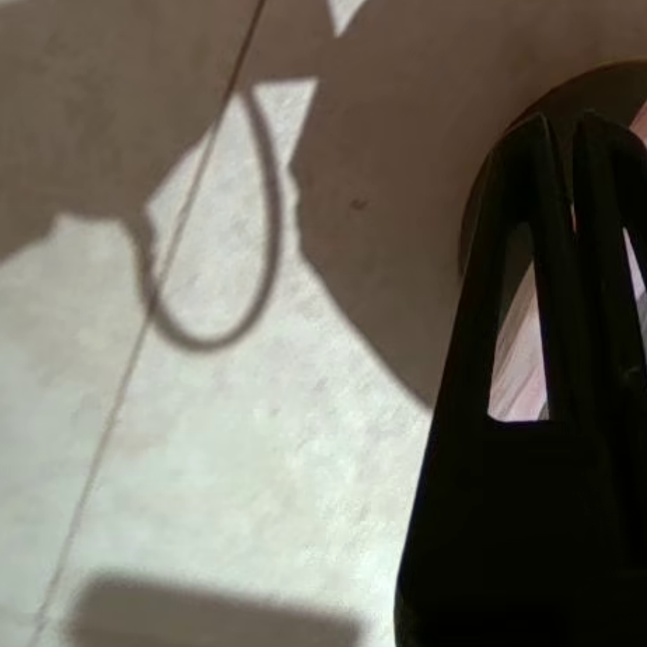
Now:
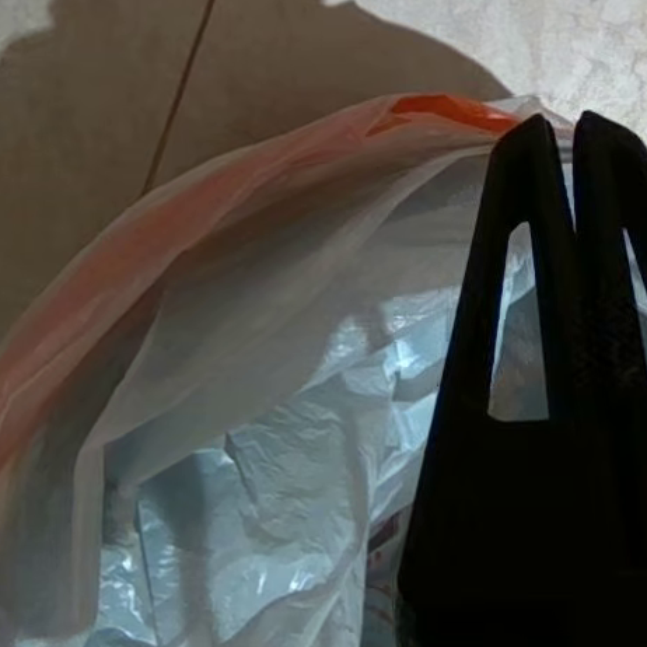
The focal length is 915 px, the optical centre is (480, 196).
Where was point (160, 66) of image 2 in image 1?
[206, 73]
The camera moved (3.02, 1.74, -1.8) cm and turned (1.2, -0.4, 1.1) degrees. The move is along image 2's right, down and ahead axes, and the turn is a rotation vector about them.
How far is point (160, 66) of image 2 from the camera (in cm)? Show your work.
In image 1: (206, 73)
Lens distortion: small
Without the rotation = (206, 73) rotated by (-1.2, 0.4, -1.1) degrees = (212, 98)
Disparity in x = 212 - 160 = 52 px
Pixels from centre = 212 - 480 = -268 px
Depth = (focal length * move right - pixels from centre * move ahead) / disparity = (915 * 3.02 - (-268) * (-1.8)) / 52 = (2763.3 - 482.4) / 52 = 2280.9 / 52 = 43.9 cm
